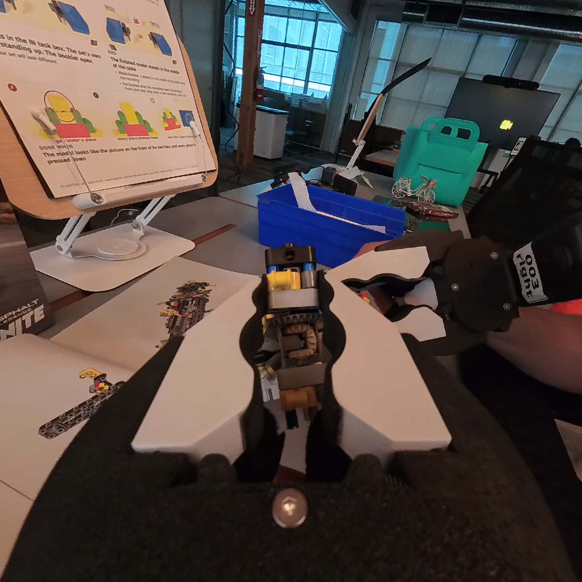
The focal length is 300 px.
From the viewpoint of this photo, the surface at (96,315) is 375 millimeters away.
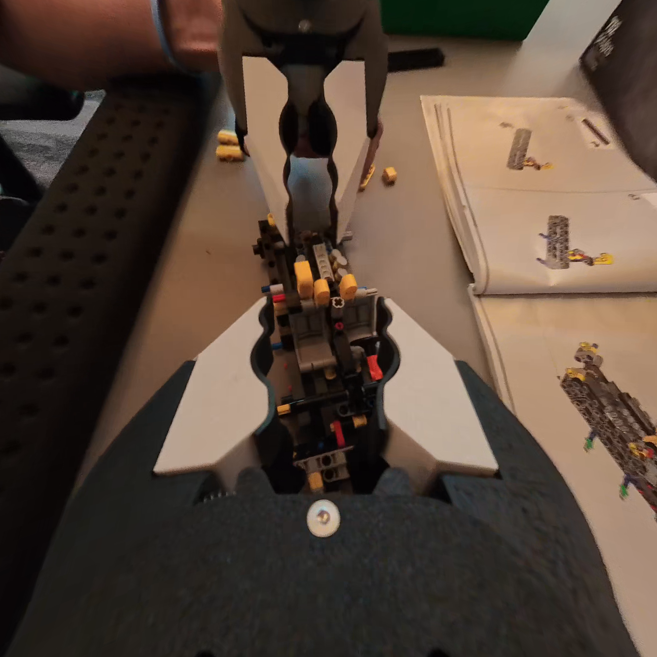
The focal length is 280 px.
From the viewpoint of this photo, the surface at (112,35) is 248 millimeters away.
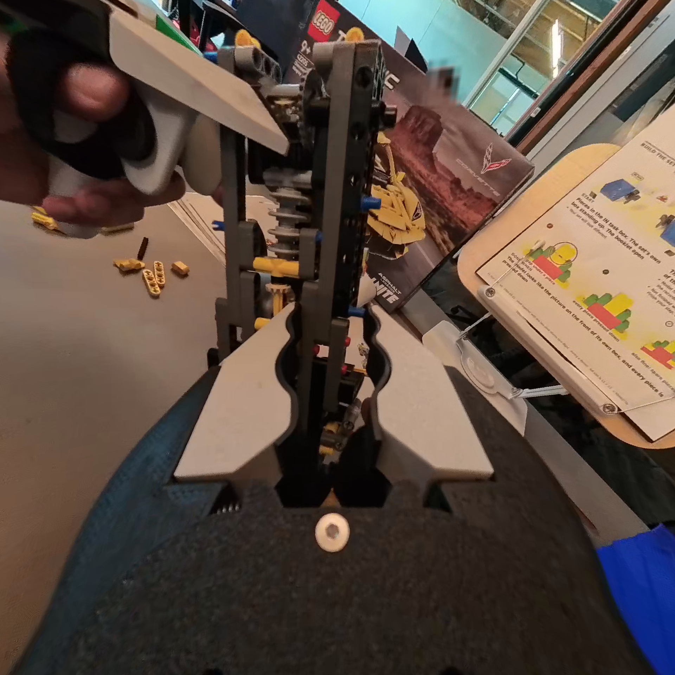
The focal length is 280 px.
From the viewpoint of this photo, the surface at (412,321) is 507 millimeters away.
